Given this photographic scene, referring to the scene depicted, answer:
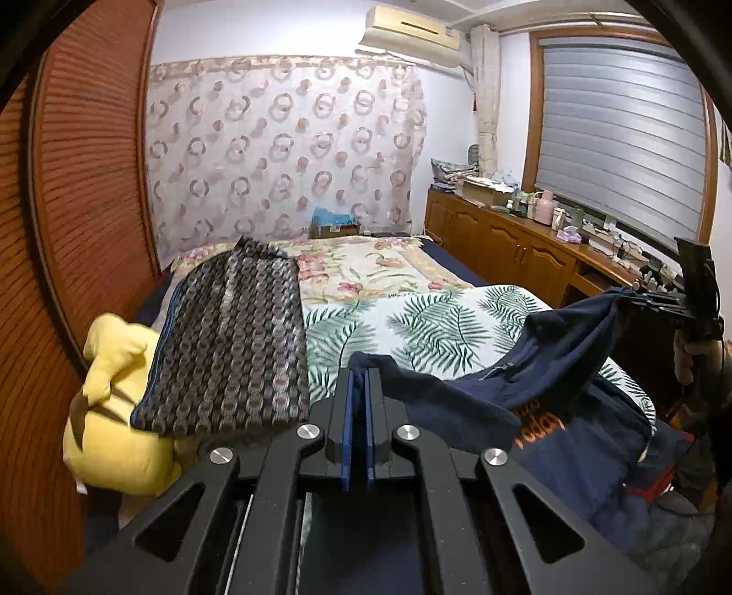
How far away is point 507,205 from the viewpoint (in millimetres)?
1767

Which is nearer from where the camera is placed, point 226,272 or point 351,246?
point 226,272

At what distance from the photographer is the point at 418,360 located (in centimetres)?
38.3

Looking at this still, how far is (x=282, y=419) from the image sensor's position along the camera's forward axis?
0.722ft

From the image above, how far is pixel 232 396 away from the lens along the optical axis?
0.743 feet

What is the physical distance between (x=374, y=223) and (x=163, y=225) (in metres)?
1.699

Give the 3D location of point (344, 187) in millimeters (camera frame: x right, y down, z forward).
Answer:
(-113, -952, 2068)

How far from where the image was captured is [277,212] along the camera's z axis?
6.502ft

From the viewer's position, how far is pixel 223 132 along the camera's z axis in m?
1.530

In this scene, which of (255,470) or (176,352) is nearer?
(255,470)

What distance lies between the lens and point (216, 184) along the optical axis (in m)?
1.701

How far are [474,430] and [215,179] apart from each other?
2132 millimetres

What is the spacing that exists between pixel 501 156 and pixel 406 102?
35.17 inches

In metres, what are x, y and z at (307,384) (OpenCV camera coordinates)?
(-0.049, 0.071, 0.261)

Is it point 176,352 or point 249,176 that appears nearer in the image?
point 176,352

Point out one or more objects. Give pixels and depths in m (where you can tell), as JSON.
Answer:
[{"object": "yellow plush toy", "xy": [115, 412]}, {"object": "patterned cushion", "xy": [234, 339], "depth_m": 0.293}, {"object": "navy T-shirt", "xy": [563, 348]}]

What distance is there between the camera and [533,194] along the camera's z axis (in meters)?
1.640

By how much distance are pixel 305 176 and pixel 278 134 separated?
1.290ft
